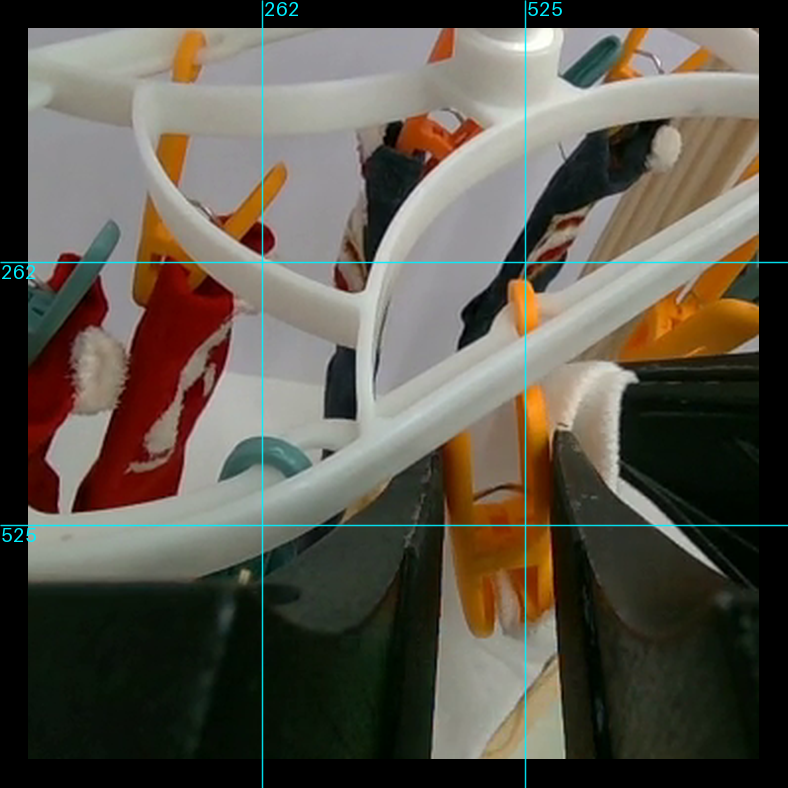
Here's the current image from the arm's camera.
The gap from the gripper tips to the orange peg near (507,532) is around 0.016 meters.
